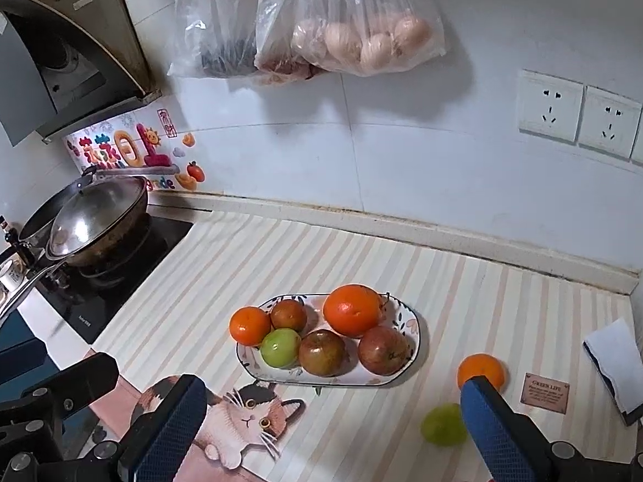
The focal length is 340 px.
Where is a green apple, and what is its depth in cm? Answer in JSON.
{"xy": [281, 344], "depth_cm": 46.6}
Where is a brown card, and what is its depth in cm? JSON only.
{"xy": [547, 393], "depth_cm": 39.3}
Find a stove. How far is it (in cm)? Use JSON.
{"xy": [88, 297], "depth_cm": 71.1}
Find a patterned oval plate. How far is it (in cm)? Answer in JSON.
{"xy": [400, 317], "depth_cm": 51.0}
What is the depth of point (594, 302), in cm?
46.7
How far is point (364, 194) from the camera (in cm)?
61.9
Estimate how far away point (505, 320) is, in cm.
48.7
